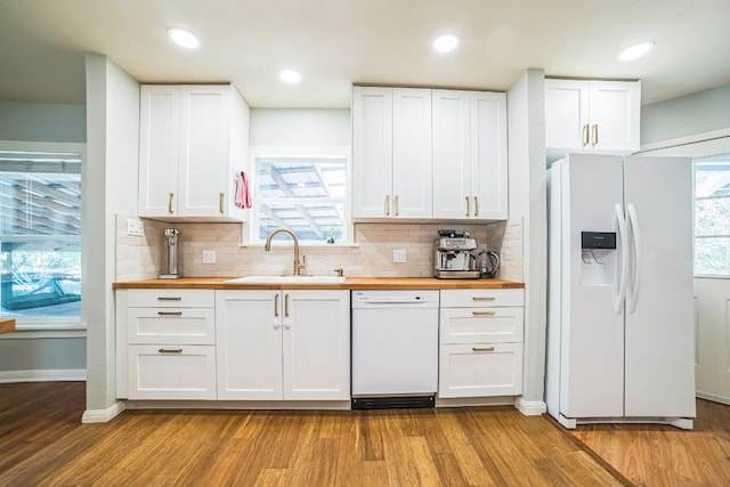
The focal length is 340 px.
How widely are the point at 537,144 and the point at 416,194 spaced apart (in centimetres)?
93

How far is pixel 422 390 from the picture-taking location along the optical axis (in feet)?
7.79

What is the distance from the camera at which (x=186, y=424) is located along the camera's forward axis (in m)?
2.21

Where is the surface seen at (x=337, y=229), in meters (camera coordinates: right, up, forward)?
(-0.26, 0.13, 3.12)

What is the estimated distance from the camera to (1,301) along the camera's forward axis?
3.06m

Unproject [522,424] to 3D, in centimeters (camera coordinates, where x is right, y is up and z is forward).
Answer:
(105, -120, 222)

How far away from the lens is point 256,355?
2340 mm

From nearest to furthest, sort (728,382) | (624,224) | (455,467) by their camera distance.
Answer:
(455,467) → (624,224) → (728,382)

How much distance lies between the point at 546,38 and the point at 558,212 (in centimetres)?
109

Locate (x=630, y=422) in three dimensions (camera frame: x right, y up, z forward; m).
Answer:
(1.77, -1.20, 2.24)

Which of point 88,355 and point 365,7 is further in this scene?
point 88,355

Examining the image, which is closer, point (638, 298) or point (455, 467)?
point (455, 467)

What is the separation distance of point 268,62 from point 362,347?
6.87ft

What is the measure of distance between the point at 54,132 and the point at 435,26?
3381 mm

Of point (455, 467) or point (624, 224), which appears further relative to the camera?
point (624, 224)

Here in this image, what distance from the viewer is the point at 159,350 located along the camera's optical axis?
2.33 meters

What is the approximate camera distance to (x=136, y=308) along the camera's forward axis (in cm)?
233

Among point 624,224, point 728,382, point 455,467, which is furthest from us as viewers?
point 728,382

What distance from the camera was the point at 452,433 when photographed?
2098 millimetres

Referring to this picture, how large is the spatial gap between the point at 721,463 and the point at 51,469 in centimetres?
361

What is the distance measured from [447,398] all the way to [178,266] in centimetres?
246

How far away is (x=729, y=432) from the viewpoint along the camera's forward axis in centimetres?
215

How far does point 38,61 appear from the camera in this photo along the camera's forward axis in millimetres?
2320
